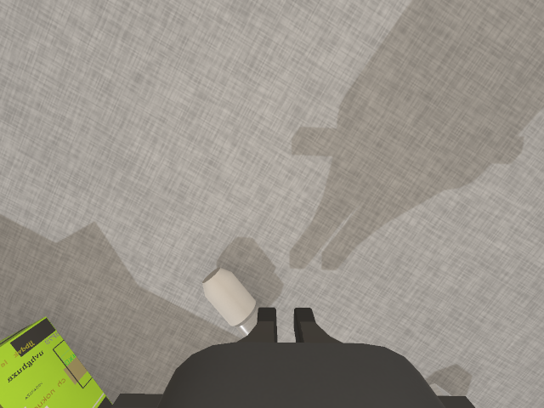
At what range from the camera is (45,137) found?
14.3cm

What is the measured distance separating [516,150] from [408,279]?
97 mm

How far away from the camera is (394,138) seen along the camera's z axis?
142 millimetres

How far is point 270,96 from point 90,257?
0.489 feet

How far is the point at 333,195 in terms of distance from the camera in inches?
5.81

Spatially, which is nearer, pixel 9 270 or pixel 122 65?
pixel 122 65

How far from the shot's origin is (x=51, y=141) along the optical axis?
144 mm

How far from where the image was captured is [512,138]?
0.14 metres

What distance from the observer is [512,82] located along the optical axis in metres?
0.14

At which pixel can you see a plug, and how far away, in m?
(231,300), 0.139 m

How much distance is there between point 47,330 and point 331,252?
0.622ft

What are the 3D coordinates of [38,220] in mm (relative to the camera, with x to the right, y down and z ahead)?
(-144, 10, 152)

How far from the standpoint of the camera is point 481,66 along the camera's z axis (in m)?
0.14

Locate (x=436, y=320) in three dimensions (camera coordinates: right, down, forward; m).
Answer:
(0.108, 0.076, 0.161)

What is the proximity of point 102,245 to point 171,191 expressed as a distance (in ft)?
0.19

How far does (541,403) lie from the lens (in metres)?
0.17

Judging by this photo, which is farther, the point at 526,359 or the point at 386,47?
the point at 526,359
